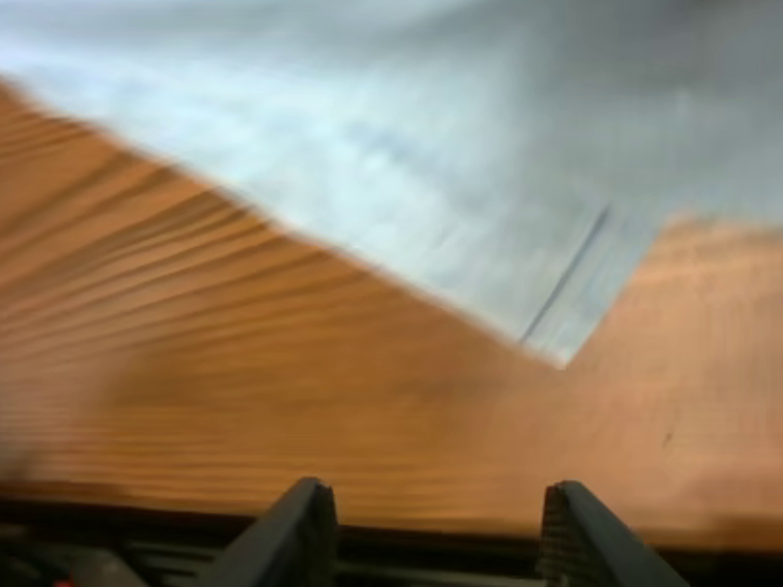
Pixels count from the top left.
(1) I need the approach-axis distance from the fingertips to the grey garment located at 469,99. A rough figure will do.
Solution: The grey garment located at 469,99 is 9 cm ahead.
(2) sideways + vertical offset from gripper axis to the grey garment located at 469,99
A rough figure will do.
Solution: Move 1 cm right and 5 cm up.
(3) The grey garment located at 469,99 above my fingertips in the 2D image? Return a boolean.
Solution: True.
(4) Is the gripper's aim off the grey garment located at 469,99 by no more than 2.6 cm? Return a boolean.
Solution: False
